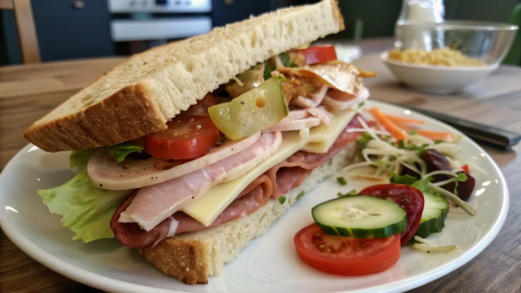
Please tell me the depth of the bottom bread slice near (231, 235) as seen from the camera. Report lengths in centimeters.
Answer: 18.3 cm.
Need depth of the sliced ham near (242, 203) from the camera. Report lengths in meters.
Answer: 0.194 m.
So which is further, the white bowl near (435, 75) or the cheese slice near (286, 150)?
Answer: The white bowl.
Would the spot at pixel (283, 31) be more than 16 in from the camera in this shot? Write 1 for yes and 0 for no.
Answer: 0
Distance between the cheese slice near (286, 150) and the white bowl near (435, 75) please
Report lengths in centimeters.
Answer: 24.6 cm.
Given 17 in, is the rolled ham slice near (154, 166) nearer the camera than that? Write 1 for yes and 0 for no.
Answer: 1
